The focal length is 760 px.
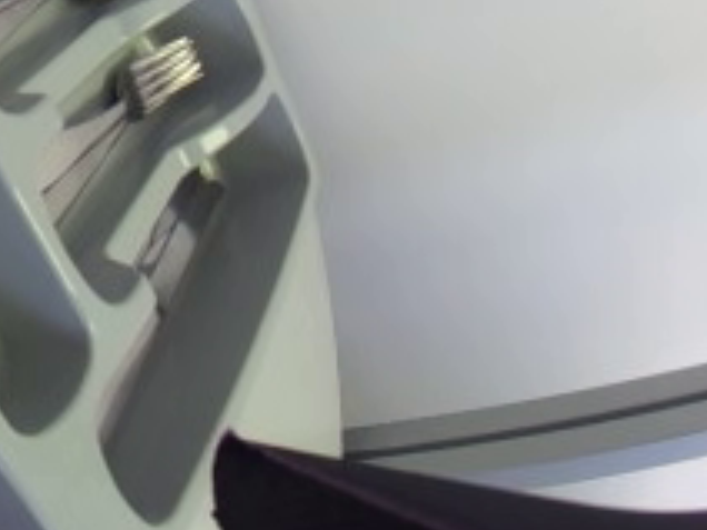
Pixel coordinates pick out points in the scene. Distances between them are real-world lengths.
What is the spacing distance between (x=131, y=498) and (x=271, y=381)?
22.9 centimetres

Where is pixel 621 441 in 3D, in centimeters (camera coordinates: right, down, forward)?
(21.7, 12.8, 55.3)

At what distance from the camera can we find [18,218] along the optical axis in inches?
7.19

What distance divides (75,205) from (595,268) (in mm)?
620

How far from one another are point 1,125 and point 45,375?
0.071m

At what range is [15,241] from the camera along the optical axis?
0.186 m

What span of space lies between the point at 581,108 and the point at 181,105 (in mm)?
455

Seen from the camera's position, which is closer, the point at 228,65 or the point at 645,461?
the point at 228,65

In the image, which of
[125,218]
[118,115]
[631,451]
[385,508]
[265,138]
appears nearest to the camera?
[385,508]

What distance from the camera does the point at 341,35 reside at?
0.671 metres

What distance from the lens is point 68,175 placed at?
0.273 metres

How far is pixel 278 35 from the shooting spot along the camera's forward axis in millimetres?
675

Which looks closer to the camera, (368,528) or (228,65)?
(368,528)

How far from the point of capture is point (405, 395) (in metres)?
0.883

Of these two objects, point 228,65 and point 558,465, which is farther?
point 558,465

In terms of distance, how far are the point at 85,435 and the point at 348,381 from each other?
693 millimetres

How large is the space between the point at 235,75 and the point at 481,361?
0.550 metres

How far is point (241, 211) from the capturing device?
0.399m

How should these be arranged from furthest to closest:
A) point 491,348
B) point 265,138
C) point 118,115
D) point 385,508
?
point 491,348, point 265,138, point 118,115, point 385,508

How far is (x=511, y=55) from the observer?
26.41 inches

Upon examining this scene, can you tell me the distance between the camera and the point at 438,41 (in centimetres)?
67.0

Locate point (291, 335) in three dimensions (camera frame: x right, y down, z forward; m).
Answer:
(-0.041, 0.047, 0.516)

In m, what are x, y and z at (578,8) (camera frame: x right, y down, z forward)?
(0.219, -0.219, 0.642)
